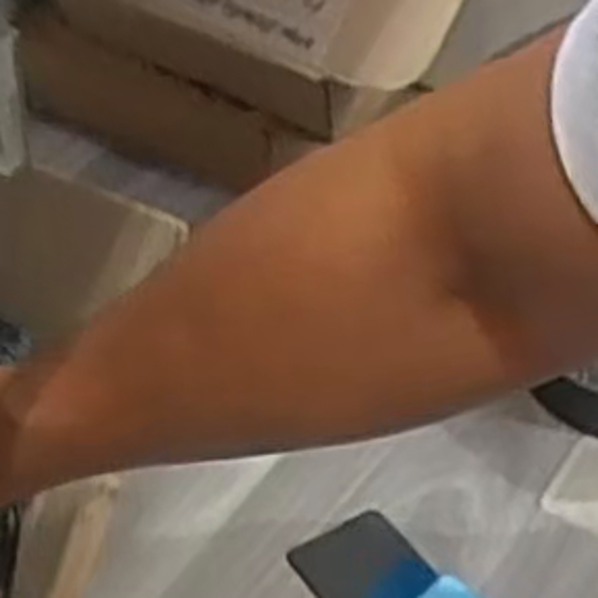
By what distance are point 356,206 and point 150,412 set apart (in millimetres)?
122

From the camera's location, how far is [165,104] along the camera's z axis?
3.232 feet

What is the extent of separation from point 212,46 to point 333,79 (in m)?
0.10

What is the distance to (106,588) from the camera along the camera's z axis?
733 millimetres

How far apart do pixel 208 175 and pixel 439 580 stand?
40.4cm

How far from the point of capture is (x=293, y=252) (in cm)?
37.1

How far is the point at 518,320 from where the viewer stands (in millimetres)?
347

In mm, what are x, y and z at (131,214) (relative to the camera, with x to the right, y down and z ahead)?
(-88, -44, 662)

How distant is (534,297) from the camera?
0.34 m

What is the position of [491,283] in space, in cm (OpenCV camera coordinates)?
(5.0, -0.4, 34.2)

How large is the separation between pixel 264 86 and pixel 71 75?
164 millimetres

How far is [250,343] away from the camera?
1.296 ft

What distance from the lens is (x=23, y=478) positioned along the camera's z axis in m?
0.48

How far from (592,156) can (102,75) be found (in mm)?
745

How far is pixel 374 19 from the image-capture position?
0.90 m

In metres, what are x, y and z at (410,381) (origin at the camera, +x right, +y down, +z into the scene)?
(0.032, 0.024, 0.379)

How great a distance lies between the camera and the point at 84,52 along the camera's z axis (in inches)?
38.42
